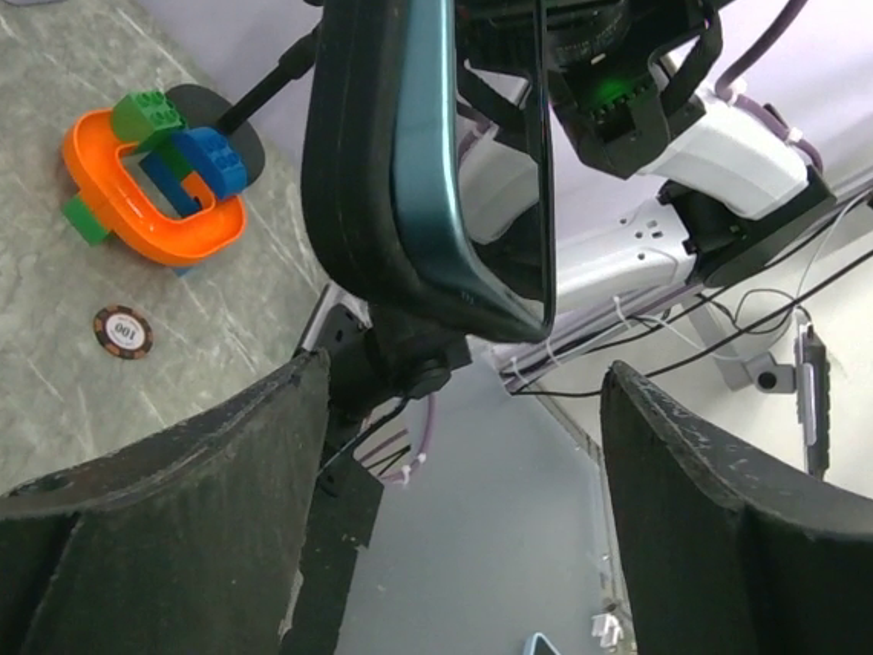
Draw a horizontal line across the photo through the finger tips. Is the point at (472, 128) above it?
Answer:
yes
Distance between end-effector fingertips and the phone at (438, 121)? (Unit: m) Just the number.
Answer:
0.081
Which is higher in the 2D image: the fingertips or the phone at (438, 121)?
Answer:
the phone at (438, 121)
